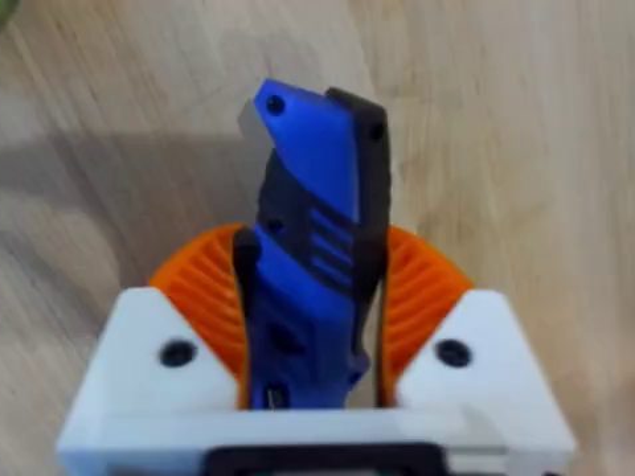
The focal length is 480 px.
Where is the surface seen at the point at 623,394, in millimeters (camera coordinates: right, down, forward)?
(232, 119, 375)

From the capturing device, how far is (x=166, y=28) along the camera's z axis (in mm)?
190

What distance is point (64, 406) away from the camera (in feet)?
0.684

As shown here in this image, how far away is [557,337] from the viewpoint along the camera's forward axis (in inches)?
12.92

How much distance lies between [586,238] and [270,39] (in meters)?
0.238

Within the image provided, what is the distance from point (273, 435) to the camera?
0.107 meters

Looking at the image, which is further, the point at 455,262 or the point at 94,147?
the point at 455,262

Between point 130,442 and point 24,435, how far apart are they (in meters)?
0.135

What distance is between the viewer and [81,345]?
0.205 metres

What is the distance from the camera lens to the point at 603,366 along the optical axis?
356 mm

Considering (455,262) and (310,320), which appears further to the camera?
(455,262)

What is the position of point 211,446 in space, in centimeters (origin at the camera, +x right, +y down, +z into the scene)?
(-2.3, 4.5, 10.5)

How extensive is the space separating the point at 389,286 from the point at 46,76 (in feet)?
0.486

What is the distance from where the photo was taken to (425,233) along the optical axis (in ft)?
0.867

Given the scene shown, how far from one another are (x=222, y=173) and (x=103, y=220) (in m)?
0.053

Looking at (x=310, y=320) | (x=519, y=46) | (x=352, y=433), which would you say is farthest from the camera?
(x=519, y=46)

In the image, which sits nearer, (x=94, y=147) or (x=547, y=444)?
(x=547, y=444)

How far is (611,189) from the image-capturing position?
31.6cm

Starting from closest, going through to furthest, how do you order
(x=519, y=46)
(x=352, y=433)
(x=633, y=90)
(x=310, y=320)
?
1. (x=352, y=433)
2. (x=310, y=320)
3. (x=519, y=46)
4. (x=633, y=90)

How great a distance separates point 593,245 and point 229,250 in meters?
0.257

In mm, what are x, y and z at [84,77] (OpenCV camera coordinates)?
(-90, -62, 182)

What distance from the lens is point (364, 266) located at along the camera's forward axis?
0.582 ft

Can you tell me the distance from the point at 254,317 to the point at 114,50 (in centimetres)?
11.7
